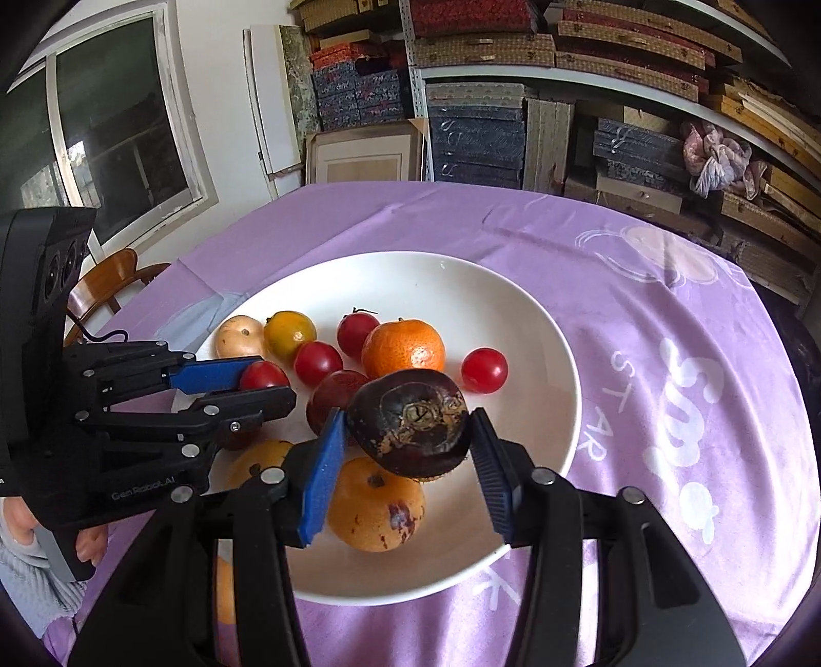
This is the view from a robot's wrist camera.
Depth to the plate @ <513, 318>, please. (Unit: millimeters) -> Approximately 210 millimeters.
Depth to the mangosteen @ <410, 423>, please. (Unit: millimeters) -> Approximately 107 millimeters.
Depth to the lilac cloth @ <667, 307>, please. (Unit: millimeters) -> Approximately 229 millimeters.
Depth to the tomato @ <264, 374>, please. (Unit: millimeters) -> Approximately 155 millimeters.
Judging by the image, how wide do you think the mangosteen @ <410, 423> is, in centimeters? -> Approximately 4 centimeters.
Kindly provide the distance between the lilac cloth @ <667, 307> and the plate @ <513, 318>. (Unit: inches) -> Approximately 7 inches.
